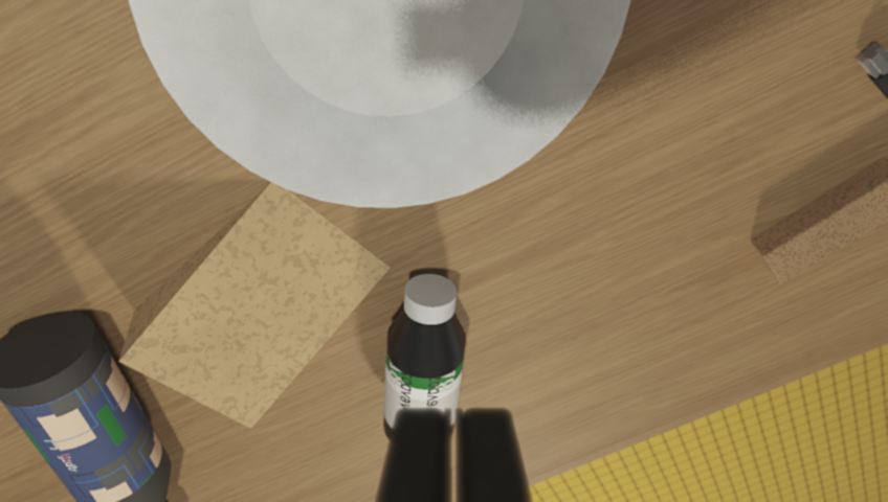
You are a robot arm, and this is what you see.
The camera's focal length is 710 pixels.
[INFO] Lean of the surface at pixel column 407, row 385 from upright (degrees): 58
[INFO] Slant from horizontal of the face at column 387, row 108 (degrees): 0
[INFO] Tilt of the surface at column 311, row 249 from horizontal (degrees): 19
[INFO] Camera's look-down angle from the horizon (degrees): 52
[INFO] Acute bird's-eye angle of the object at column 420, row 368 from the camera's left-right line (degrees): 85
